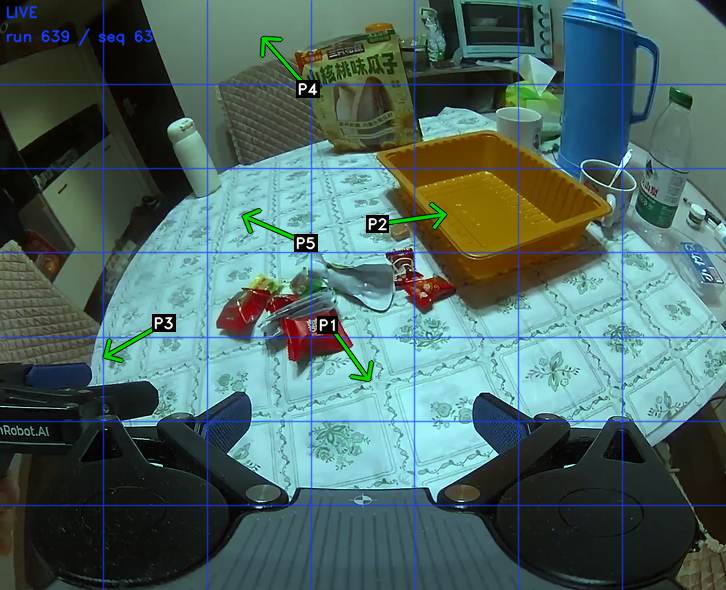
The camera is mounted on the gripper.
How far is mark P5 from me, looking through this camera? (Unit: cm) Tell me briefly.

Its depth is about 55.9 cm.

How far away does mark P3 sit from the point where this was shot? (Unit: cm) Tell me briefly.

Depth: 40.7 cm.

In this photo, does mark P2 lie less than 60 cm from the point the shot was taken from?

Yes

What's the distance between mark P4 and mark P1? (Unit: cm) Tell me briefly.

The distance is about 144.9 cm.

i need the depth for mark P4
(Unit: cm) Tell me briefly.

Roughly 101.4 cm from the viewpoint.

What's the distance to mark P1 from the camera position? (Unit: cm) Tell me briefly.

Estimated at 30.7 cm.

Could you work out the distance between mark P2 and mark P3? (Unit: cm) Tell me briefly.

They're about 54.1 cm apart.

